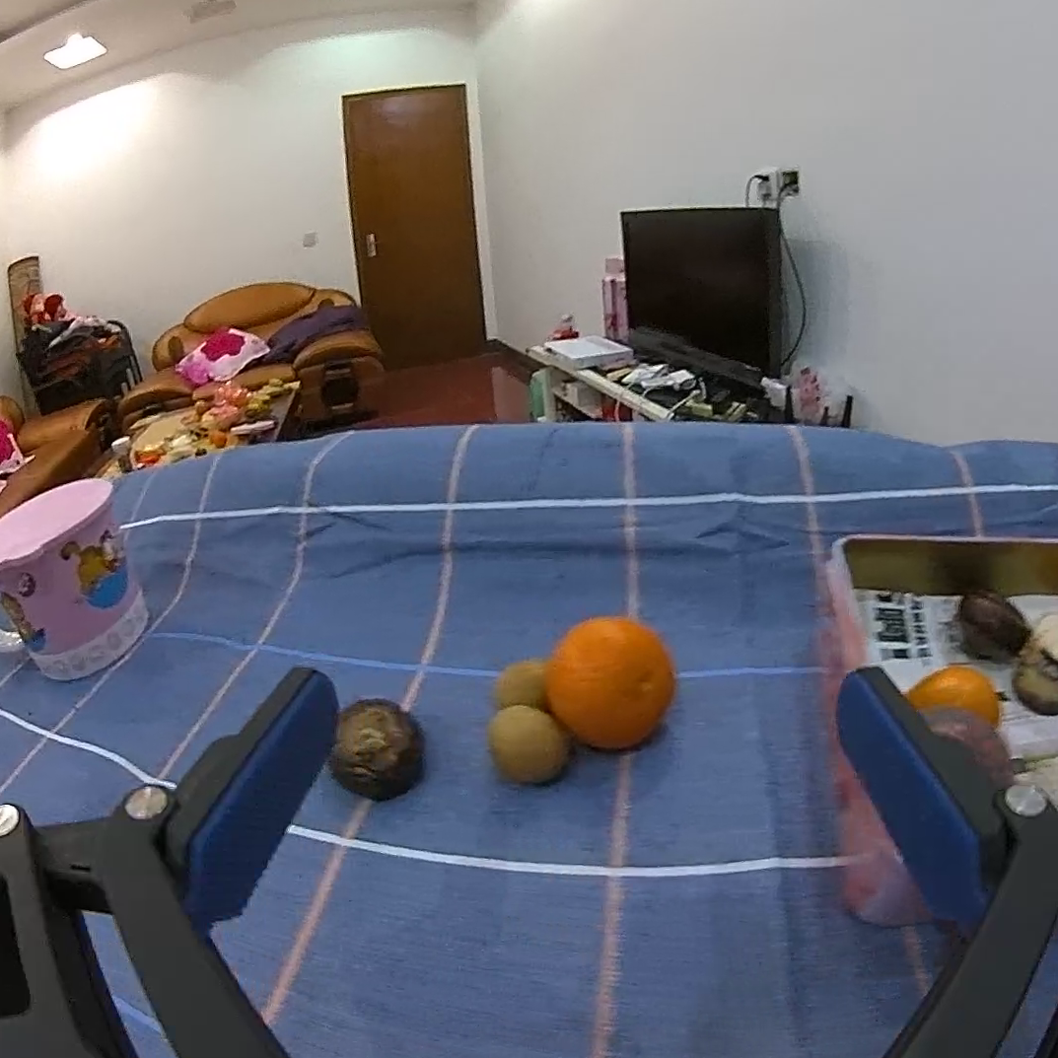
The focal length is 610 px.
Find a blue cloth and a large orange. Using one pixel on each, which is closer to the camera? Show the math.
Blue cloth: pixel (642, 932), depth ≈ 13.8 cm
Large orange: pixel (609, 673), depth ≈ 19.2 cm
Comparison: 13.8 < 19.2
Closer to the camera: blue cloth
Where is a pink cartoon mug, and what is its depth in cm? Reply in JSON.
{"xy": [78, 567], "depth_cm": 22.4}
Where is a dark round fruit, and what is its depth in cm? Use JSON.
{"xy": [380, 749], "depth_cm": 18.3}
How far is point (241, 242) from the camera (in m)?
3.31
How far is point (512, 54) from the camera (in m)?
2.88
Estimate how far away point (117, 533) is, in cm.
26.2
